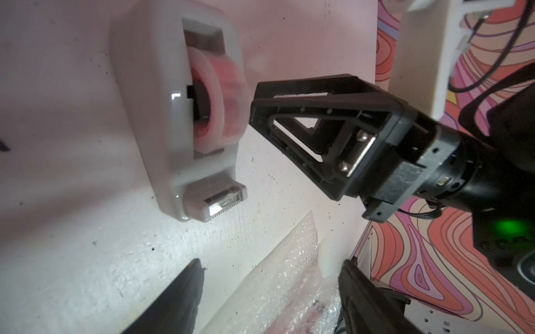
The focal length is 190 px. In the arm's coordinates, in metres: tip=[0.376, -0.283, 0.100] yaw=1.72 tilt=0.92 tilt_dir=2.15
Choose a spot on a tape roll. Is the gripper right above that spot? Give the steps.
Tape roll: at (214, 68)
Going straight down, the gripper lands at: (188, 223)
Gap right in the image ≈ -0.013 m, after correcting for the viewing angle (in raw pixels, the point is right of the landing spot)
Gap up in the image ≈ 0.093 m
Image right, in the arm's axes = (cos(yaw), sin(yaw)) = (cos(1.72), sin(1.72)) = (-0.149, 0.989)
Image up, in the arm's axes = (-sin(yaw), cos(yaw)) = (-0.989, -0.149)
Move = gap right · image right + gap up · image up = -0.013 · (-0.149, 0.989) + 0.093 · (-0.989, -0.149) = (-0.090, -0.027) m
New position = tip + move = (0.376, -0.283) + (-0.090, -0.027) = (0.286, -0.310) m
Distance to move = √((-0.090)² + (-0.027)²) = 0.094 m
Lined up (within 0.02 m)? 0.094 ≥ 0.02, so no
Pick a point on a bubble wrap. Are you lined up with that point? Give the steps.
Bubble wrap: at (281, 288)
Going straight down, the gripper lands at: (188, 223)
Gap right in the image ≈ 0.124 m
Gap up in the image ≈ -0.131 m
Image right, in the arm's axes = (cos(yaw), sin(yaw)) = (cos(1.72), sin(1.72)) = (-0.149, 0.989)
Image up, in the arm's axes = (-sin(yaw), cos(yaw)) = (-0.989, -0.149)
Move = gap right · image right + gap up · image up = 0.124 · (-0.149, 0.989) + (-0.131) · (-0.989, -0.149) = (0.111, 0.142) m
New position = tip + move = (0.376, -0.283) + (0.111, 0.142) = (0.487, -0.141) m
Distance to move = √(0.111² + 0.142²) = 0.180 m
Lined up (within 0.02 m)? 0.180 ≥ 0.02, so no
